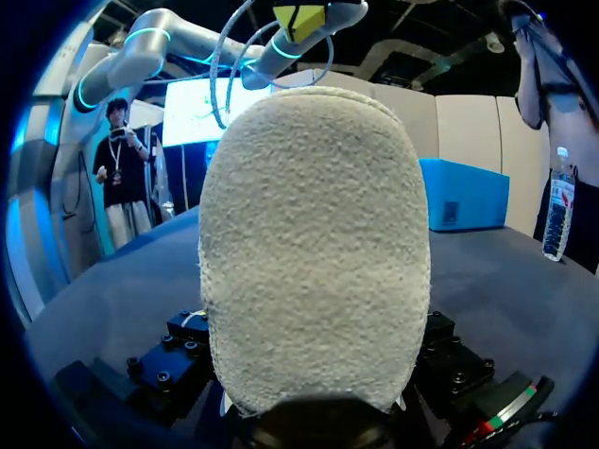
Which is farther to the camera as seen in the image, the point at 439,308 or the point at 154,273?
the point at 154,273

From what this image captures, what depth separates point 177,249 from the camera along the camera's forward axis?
28.9 centimetres

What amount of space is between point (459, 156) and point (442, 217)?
2030 millimetres

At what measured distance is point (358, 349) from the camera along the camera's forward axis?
48mm

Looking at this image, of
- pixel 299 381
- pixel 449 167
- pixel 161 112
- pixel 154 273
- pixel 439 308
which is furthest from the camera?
pixel 161 112

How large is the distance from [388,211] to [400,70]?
5.396m

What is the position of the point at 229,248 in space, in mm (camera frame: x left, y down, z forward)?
(21, 7, 58)

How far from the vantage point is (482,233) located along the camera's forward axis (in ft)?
0.961

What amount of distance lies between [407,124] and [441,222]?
6.622ft

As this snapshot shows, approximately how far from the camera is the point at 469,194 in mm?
300

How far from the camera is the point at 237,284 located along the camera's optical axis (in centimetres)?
5.4

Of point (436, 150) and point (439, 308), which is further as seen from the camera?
point (436, 150)

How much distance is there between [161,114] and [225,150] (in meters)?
2.711

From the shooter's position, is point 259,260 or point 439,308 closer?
point 259,260

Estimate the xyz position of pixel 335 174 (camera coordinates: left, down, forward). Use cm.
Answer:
(-1.0, -1.4, 5.4)

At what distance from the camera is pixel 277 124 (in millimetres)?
57

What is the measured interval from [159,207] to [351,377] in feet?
8.949

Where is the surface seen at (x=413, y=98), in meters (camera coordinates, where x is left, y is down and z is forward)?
(-1.263, -1.456, 1.658)

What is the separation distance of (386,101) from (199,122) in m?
1.896

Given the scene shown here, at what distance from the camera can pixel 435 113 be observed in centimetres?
167.8

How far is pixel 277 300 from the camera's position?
51 millimetres

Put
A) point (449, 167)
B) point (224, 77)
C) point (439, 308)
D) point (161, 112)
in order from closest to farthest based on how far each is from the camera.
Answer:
point (439, 308)
point (449, 167)
point (224, 77)
point (161, 112)

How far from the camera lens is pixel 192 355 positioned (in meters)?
0.057
